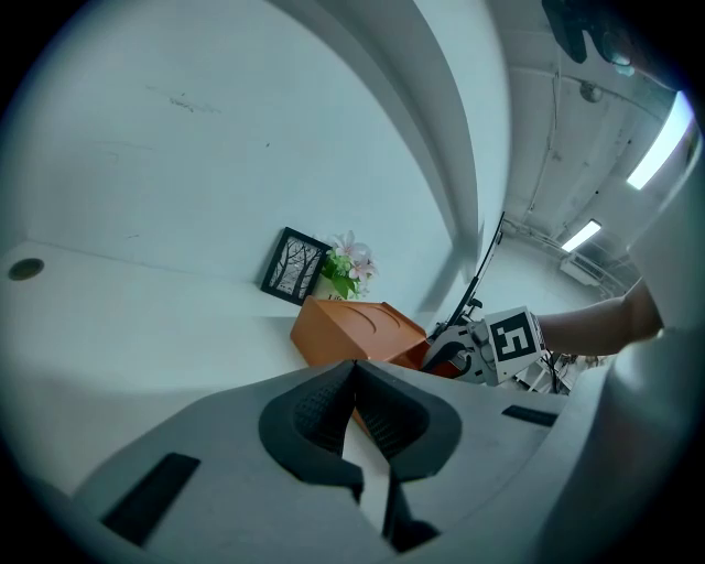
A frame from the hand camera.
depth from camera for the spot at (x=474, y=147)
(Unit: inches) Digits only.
20
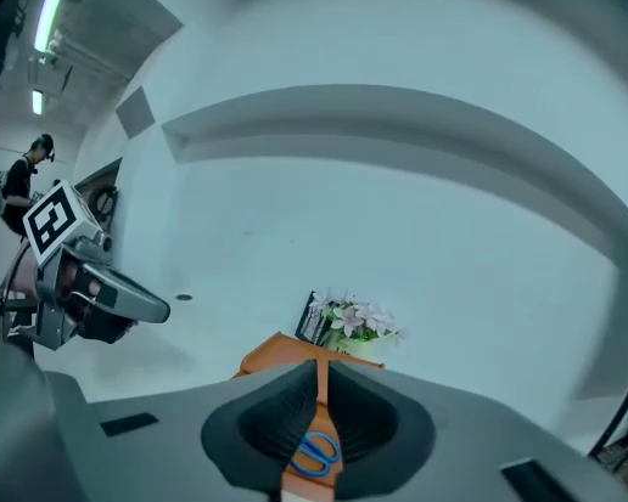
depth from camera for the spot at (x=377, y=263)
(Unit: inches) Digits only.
22
